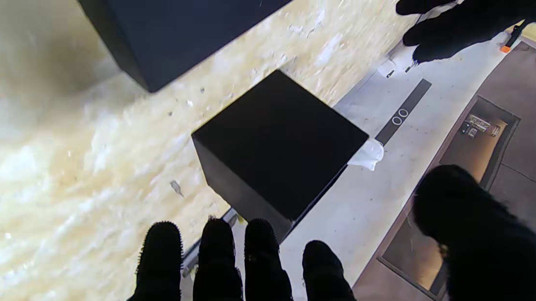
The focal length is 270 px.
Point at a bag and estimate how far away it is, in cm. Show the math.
Pixel: (368, 154)
Endpoints: (360, 166), (378, 141)
Size in the image = sqrt((378 - 360)^2 + (166 - 141)^2) = 31 px
Real size ≈ 3.7 cm
Distance = focal length * real size / size in the image = 270 * 3.7 / 31 = 32.2 cm
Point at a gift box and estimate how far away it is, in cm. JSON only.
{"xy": [277, 145], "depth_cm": 29.0}
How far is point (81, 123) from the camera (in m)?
0.176
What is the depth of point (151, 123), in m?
0.228
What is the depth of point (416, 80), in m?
0.909
